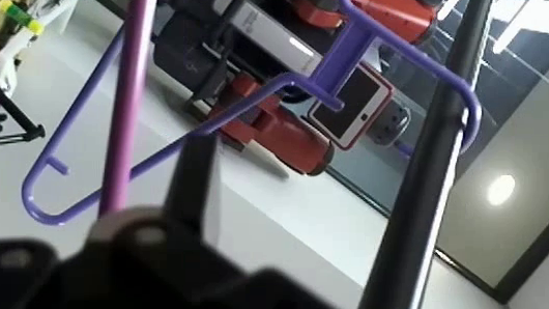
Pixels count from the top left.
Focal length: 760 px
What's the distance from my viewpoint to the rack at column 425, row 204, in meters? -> About 0.34 m
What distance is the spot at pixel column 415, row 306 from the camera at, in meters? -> About 0.28 m
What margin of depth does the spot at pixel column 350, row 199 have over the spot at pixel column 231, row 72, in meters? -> About 0.67 m
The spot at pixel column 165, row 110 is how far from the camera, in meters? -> About 2.54 m
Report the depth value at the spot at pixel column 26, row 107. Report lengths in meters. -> About 2.36 m
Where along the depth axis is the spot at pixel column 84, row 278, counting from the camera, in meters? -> About 0.12 m
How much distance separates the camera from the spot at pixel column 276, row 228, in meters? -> About 2.40 m
